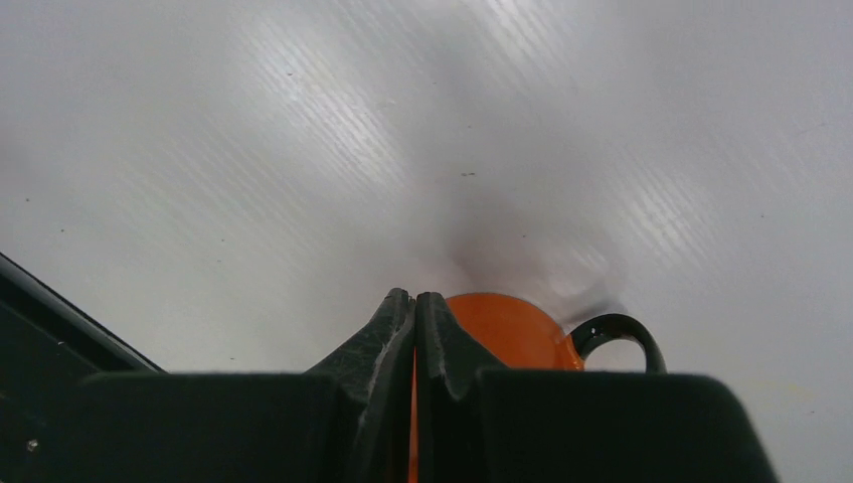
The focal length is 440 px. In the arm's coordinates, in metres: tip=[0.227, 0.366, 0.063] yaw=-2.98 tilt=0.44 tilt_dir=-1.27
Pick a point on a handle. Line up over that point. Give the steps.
Handle: pixel (609, 327)
Going straight down, the gripper lands at: (424, 237)
Gap right in the picture ~ 0.085 m
Gap up in the picture ~ -0.038 m
Picture right, in the arm's axes = (cos(yaw), sin(yaw)) = (cos(-2.98), sin(-2.98)) = (-0.987, -0.161)
Picture up, in the arm's axes = (-sin(yaw), cos(yaw)) = (0.161, -0.987)
Move = gap right * picture right + gap up * picture up = 0.085 * (-0.987, -0.161) + (-0.038) * (0.161, -0.987) = (-0.090, 0.024) m
Goal = tip + move = (0.227, 0.366) + (-0.090, 0.024) = (0.137, 0.390) m
Distance to move = sqrt((-0.090)**2 + 0.024**2) = 0.093 m
Lined up before moving (within 0.02 m)? 0.093 >= 0.02, so no
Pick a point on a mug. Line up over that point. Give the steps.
Mug: pixel (513, 329)
Going straight down, the gripper lands at: (424, 237)
Gap right in the picture ~ 0.041 m
Gap up in the picture ~ -0.036 m
Picture right, in the arm's axes = (cos(yaw), sin(yaw)) = (cos(-2.98), sin(-2.98)) = (-0.987, -0.161)
Picture up, in the arm's axes = (-sin(yaw), cos(yaw)) = (0.161, -0.987)
Move = gap right * picture right + gap up * picture up = 0.041 * (-0.987, -0.161) + (-0.036) * (0.161, -0.987) = (-0.046, 0.029) m
Goal = tip + move = (0.227, 0.366) + (-0.046, 0.029) = (0.181, 0.395) m
Distance to move = sqrt((-0.046)**2 + 0.029**2) = 0.054 m
Lined up before moving (within 0.02 m)? 0.054 >= 0.02, so no
